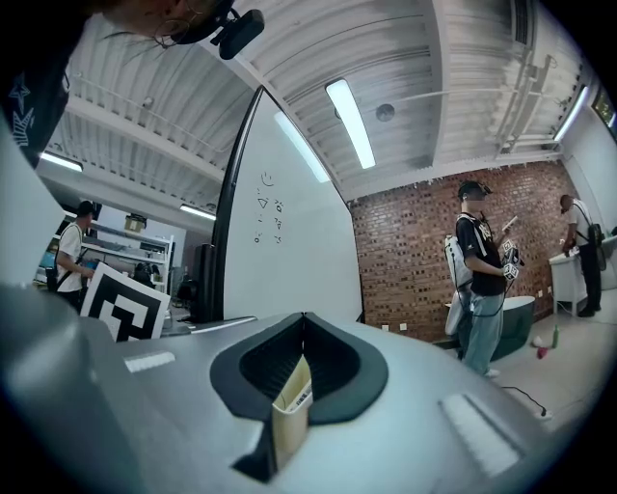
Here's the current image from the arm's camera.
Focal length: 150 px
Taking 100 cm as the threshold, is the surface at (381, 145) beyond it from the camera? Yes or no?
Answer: yes
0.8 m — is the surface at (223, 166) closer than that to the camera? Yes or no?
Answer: no
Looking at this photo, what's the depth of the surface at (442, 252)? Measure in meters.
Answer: ~1.361 m
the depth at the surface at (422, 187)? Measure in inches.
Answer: ~62.7 in
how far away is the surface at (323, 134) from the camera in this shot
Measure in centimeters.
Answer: ~143.5 cm
